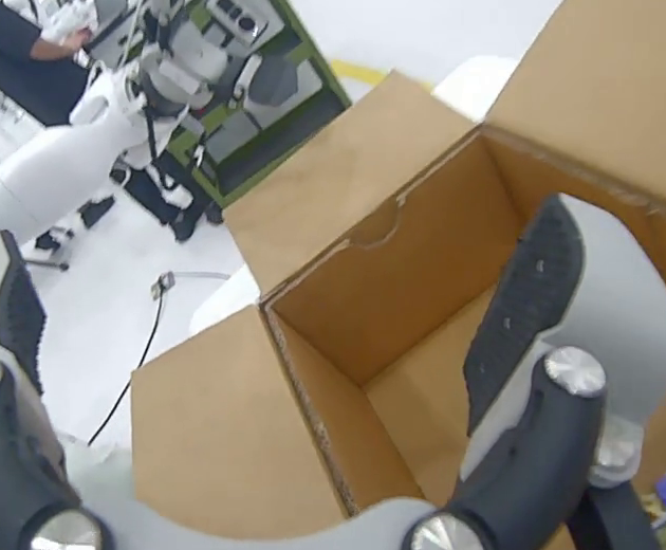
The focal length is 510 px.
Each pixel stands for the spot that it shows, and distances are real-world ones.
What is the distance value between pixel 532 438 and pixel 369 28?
8.930 feet

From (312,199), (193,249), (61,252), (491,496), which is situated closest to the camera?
(491,496)

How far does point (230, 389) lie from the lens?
14.30 inches

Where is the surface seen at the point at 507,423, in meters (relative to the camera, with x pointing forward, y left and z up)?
(0.084, -0.026, -0.023)

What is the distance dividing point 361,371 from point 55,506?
44.3 centimetres

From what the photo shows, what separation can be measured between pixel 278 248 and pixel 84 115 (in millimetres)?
267

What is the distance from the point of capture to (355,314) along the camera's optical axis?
1.506ft

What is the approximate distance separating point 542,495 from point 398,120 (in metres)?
0.41

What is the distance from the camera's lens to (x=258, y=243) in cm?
46.1

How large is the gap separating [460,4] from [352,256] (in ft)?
7.01

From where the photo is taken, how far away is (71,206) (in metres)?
0.51

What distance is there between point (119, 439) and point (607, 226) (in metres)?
1.74

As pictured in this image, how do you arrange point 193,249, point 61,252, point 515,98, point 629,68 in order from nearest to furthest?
point 629,68
point 515,98
point 193,249
point 61,252

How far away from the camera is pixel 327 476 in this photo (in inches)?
11.62

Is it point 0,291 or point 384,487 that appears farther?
point 384,487

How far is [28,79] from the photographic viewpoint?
4.933 ft

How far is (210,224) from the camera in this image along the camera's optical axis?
6.875 ft

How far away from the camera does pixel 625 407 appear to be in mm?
88

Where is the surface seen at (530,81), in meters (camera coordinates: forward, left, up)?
(0.368, -0.141, 0.139)

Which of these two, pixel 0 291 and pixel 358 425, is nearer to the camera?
pixel 0 291

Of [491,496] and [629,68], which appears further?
[629,68]

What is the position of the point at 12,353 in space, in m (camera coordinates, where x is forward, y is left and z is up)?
(0.084, 0.056, -0.014)

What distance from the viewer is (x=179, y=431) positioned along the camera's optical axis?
0.35m
